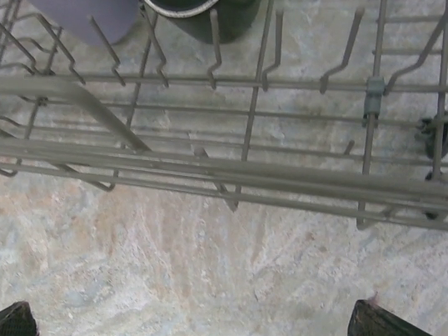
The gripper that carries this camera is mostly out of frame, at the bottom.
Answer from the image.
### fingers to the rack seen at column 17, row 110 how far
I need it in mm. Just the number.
372

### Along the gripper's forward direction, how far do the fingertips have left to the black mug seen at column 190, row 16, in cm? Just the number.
18.2

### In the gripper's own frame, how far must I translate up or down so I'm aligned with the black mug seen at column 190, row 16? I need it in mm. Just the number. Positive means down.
-89

